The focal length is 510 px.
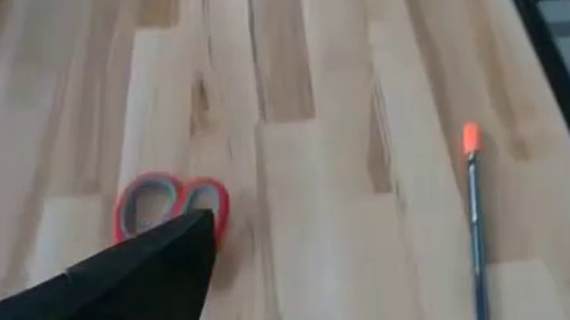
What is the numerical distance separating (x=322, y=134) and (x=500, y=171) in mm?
126

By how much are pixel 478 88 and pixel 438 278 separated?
15.4 cm

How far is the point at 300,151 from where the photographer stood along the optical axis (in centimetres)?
35.3

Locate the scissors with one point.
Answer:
(171, 203)

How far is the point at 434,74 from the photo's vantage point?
380 mm

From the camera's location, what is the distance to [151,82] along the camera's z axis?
1.291ft

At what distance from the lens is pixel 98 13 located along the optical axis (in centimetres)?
43.4

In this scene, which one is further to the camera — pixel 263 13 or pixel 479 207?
pixel 263 13

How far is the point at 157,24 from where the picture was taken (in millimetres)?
425

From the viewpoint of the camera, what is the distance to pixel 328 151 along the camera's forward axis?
1.154 feet

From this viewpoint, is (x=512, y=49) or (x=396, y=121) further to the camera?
(x=512, y=49)

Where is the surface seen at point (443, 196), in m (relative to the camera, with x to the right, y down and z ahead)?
(0.105, 0.025, 0.327)

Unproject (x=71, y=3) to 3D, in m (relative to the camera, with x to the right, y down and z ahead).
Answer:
(-0.171, -0.127, 0.441)

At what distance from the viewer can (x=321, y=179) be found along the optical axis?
340mm

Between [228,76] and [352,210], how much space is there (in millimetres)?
144

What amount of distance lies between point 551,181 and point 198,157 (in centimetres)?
24.2

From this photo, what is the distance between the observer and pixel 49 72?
15.90 inches

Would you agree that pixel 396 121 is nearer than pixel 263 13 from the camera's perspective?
Yes
